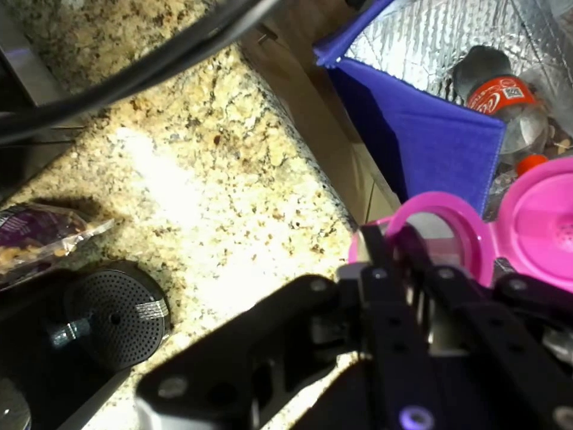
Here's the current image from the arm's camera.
Input: I need to know if the surface at (400, 163) is closer than 53 inches to the camera. (Y/N)
Output: Y.
Input: Would you say the soda bottle located at (514, 113) lies more than 8 inches from where the camera is? (Y/N)
Output: Y.
Input: I need to know if the surface at (62, 356) is closer than 14 inches to the camera. (Y/N)
Output: N.
